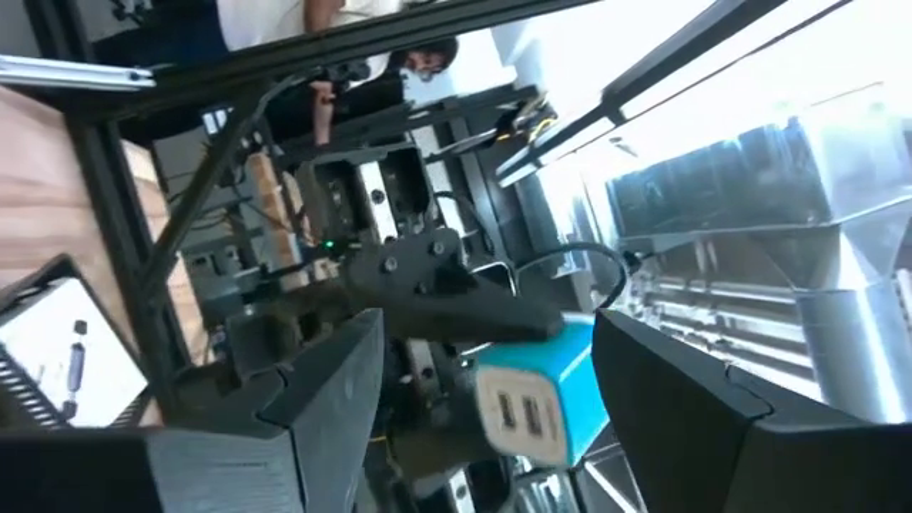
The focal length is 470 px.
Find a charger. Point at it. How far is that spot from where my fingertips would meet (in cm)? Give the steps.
Where the fingertips would meet: at (498, 332), depth ≈ 10.9 cm
Charger: at (536, 384), depth ≈ 12.2 cm
Ahead = object depth - fingertip depth = 12.2 - 10.9 = 1.3 cm
Right of the fingertips ≈ 1.1 cm
Down from the fingertips ≈ 1.6 cm
Total distance = √(ahead² + right² + down²) = √(1.3² + 1.1² + 1.6²) = 2.3 cm
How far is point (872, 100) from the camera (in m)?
1.579
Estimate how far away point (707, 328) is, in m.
2.754
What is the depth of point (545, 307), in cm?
14.9
